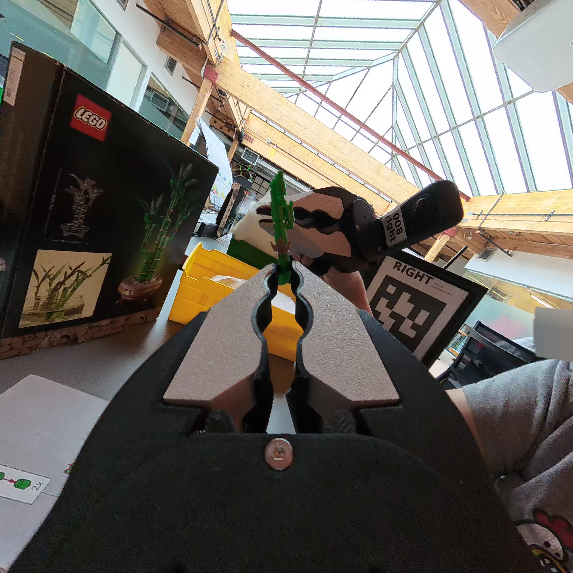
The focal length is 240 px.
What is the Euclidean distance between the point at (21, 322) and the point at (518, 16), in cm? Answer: 279.2 cm
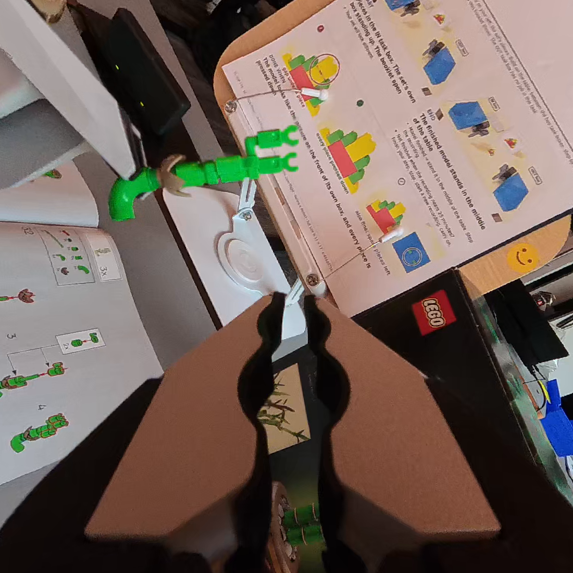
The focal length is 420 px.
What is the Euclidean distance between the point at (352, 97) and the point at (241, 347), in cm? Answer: 37.4 cm
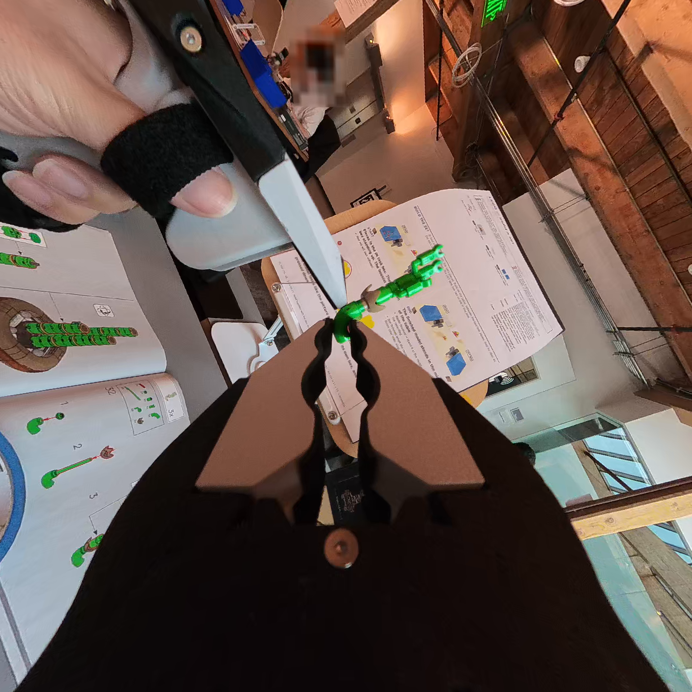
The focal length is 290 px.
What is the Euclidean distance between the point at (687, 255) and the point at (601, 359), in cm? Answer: 143.8 cm
